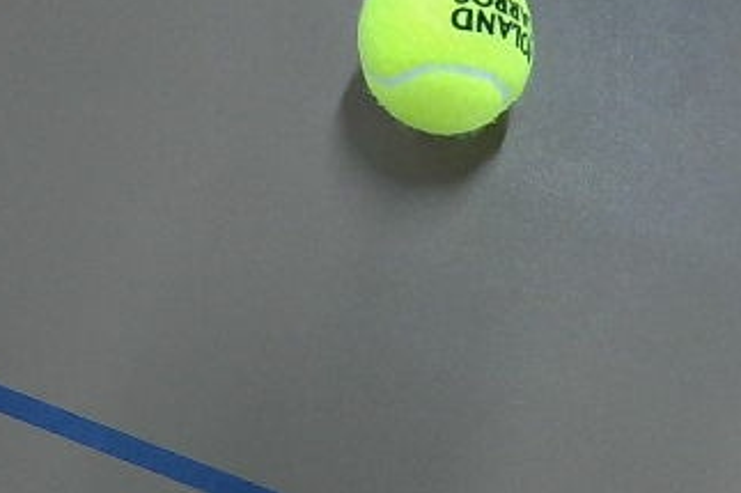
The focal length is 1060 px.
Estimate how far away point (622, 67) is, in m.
0.446
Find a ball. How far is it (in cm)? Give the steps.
Pixel: (446, 42)
Opposite edges: (359, 41), (533, 41)
Size in pixels = 533 - 359 = 174 px
Real size ≈ 6.5 cm
Distance from the camera = focal length × real size / size in pixels = 1060 × 6.5 / 174 = 39.6 cm
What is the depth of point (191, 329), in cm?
42.3
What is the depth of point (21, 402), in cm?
41.6
